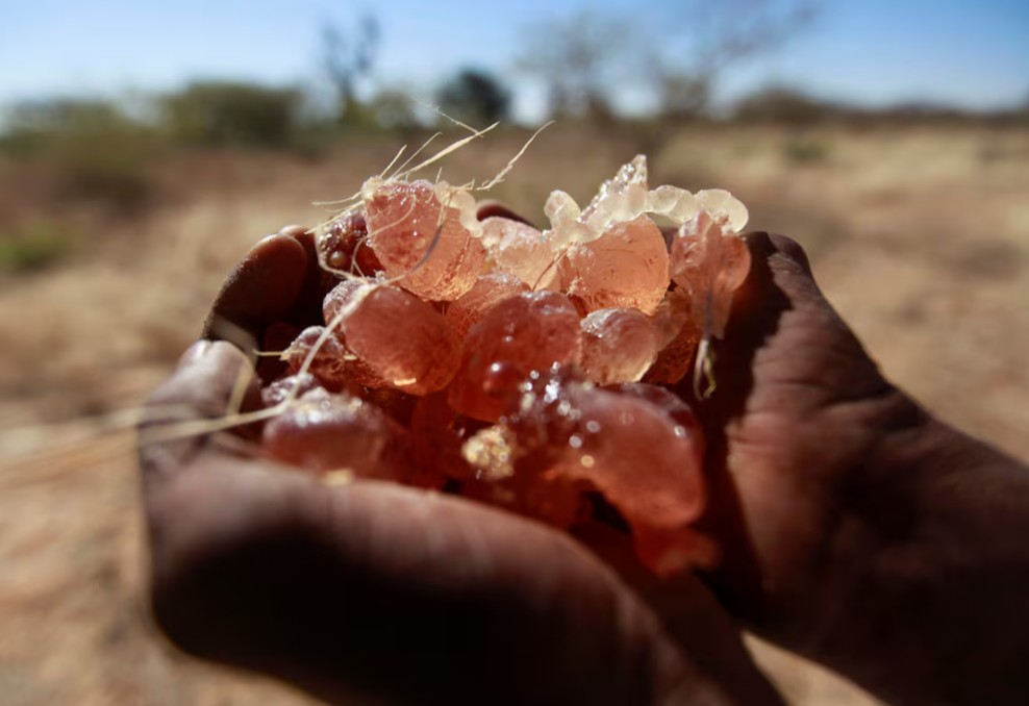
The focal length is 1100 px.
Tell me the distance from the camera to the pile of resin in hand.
21.4 centimetres from the camera.

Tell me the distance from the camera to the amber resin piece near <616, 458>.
19.2 centimetres from the camera.

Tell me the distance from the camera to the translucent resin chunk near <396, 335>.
21.5 centimetres from the camera.

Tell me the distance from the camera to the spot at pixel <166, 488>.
17.3 centimetres from the camera.

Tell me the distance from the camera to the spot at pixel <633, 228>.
24.5 centimetres from the camera.

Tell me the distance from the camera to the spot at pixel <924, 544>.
20.8 centimetres from the camera.

